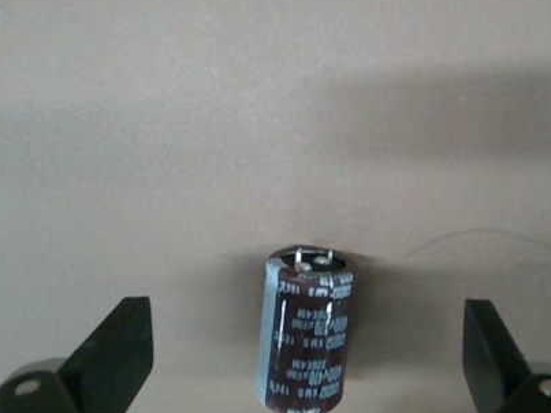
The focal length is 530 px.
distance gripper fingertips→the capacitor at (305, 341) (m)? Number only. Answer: 0.004
